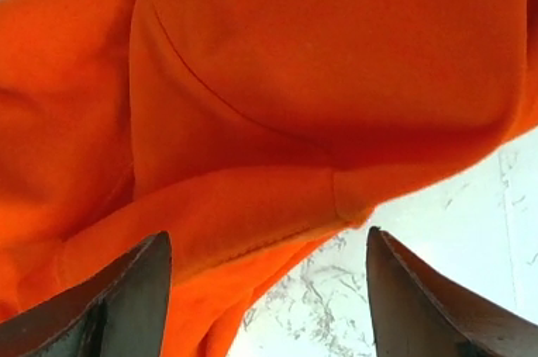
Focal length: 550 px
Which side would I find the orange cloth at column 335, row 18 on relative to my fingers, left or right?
From what I can see, right.

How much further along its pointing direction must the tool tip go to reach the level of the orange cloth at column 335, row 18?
About 5.5 cm along the axis.

